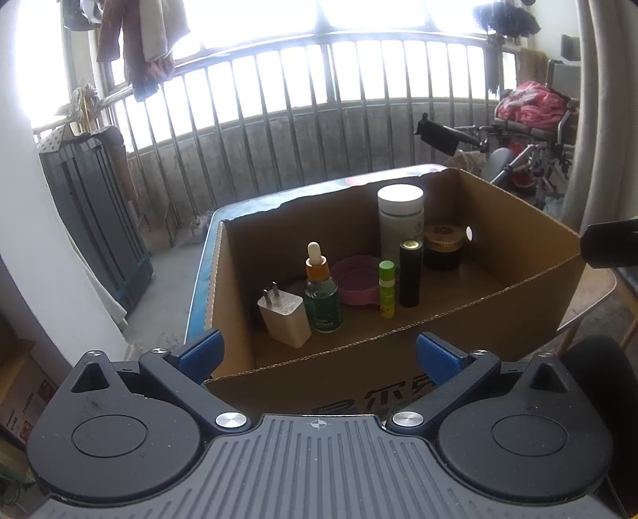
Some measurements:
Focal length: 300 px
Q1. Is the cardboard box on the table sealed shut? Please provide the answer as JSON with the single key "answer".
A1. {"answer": "no"}

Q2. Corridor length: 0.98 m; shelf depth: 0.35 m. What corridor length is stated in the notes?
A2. 0.98 m

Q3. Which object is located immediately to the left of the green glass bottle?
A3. A white plug adapter is immediately to the left of the green glass bottle.

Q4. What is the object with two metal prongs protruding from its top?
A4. It is a power adapter.

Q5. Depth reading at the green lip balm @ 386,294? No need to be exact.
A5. Approx. 29 centimeters

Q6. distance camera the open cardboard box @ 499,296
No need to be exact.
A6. Approx. 16 centimeters

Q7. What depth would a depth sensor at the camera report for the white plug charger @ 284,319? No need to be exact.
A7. Approx. 27 centimeters

